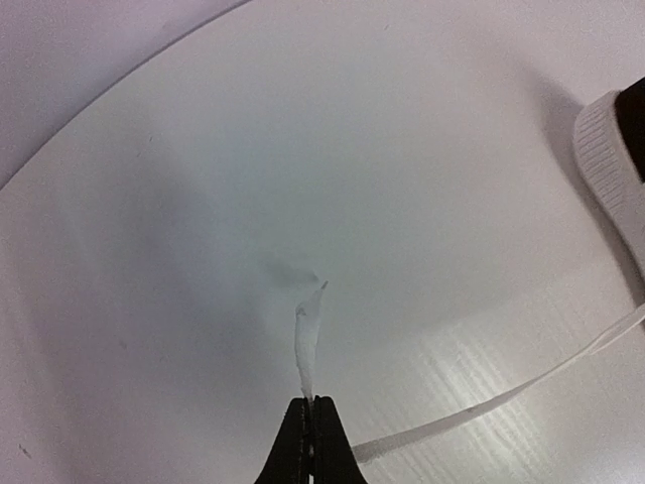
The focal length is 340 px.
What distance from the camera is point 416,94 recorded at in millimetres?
192

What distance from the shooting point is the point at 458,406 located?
0.157 metres

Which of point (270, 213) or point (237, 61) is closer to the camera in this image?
point (270, 213)

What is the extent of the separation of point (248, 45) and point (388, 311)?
190 mm

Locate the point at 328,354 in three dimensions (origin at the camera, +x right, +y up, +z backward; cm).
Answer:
(0.8, -5.9, -16.6)

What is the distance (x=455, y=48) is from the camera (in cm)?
19.8

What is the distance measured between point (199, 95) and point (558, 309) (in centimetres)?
25.8

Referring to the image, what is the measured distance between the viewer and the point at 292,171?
0.614ft

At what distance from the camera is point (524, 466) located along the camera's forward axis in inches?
5.72

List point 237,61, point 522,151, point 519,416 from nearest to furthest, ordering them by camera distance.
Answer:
point 519,416 < point 522,151 < point 237,61

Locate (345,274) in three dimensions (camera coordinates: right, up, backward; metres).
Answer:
(0.017, -0.020, -0.175)

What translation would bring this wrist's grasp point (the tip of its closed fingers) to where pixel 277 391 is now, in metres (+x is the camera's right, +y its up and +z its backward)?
(-0.018, -0.028, -0.072)

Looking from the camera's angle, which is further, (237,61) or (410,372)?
(237,61)

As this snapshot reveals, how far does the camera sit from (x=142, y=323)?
17.6 centimetres

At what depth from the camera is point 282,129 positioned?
193 mm

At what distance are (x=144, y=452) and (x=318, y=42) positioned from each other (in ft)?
0.922

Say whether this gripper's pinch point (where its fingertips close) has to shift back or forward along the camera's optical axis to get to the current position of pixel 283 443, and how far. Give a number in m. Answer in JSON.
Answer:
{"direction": "back", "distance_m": 0.024}

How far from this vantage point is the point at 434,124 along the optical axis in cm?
18.8

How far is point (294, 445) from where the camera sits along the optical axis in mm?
68

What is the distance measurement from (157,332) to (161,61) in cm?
18.5

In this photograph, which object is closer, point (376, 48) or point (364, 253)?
point (364, 253)

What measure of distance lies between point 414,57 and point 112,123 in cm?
21.0

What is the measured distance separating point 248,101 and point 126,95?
3.76 inches

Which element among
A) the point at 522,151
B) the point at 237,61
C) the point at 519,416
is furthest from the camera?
the point at 237,61

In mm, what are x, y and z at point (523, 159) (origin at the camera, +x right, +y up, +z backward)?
(129, 47, -180)

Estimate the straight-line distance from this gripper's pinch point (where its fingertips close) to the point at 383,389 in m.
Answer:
0.082

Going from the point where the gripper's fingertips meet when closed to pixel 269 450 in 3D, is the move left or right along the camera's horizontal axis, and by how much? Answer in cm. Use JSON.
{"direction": "left", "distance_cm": 2.3}
